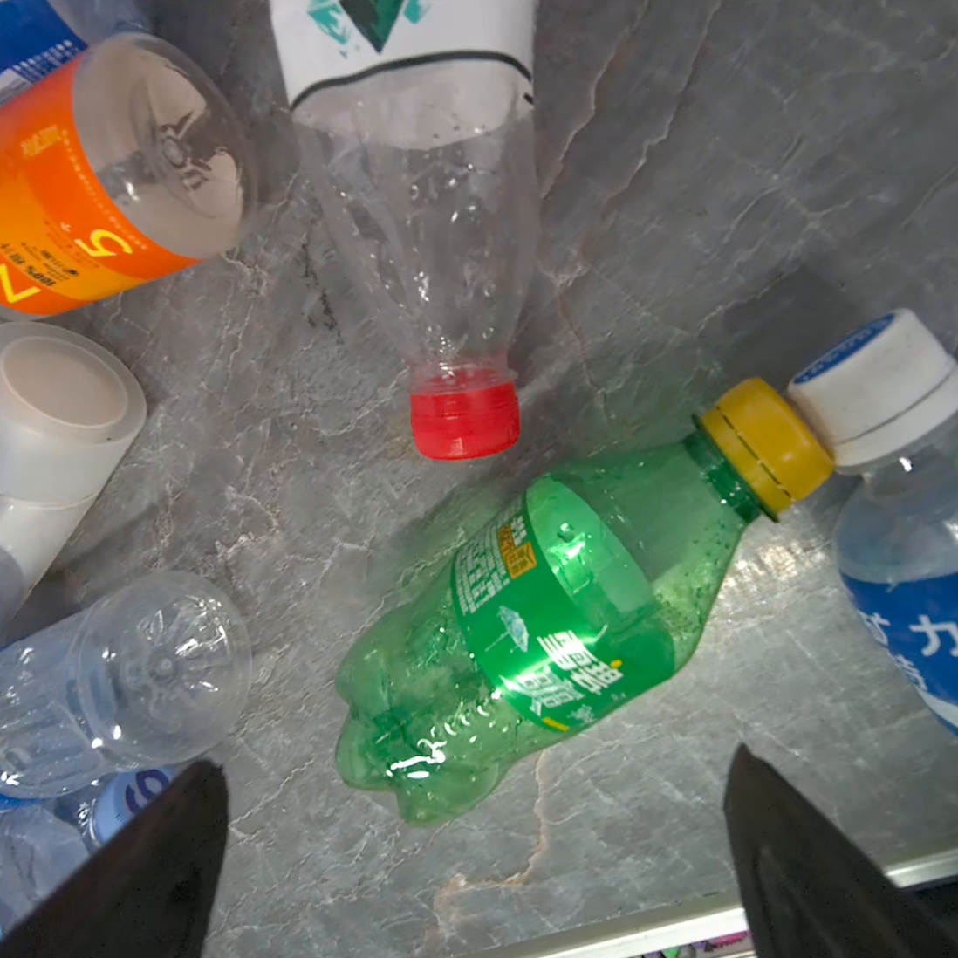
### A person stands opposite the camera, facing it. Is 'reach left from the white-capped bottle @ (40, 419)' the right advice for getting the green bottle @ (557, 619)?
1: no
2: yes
2

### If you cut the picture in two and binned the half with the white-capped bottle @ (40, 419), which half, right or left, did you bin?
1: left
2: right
1

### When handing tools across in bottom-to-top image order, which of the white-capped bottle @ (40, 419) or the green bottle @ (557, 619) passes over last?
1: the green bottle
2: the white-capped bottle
2

